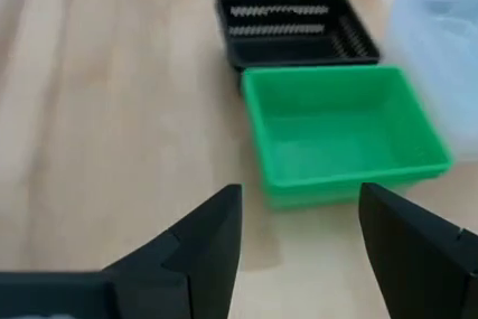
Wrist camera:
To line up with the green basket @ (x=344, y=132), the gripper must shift right.
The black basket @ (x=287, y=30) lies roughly 35 centimetres from the fingertips.
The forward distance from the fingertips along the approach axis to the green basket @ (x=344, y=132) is 25 centimetres.
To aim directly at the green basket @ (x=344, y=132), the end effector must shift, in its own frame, down.
